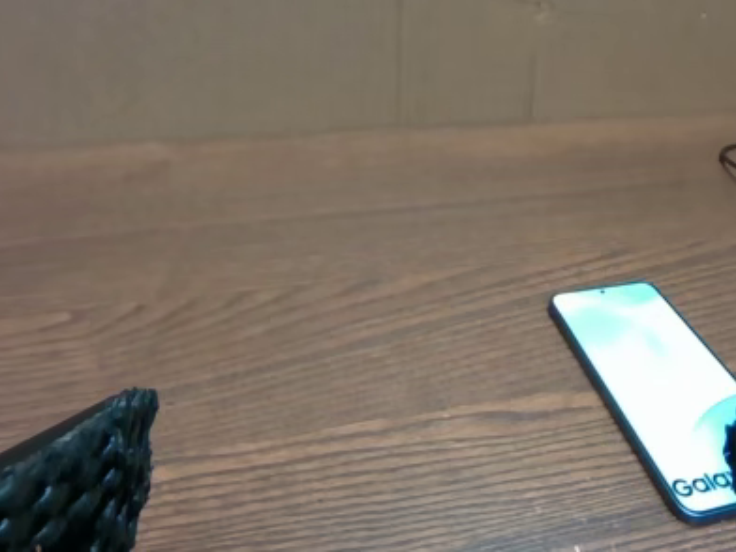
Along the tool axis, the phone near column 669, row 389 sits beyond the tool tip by 18.1 centimetres.
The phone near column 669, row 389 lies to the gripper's right.
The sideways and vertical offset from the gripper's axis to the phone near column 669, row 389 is 11.6 centimetres right and 15.4 centimetres down.
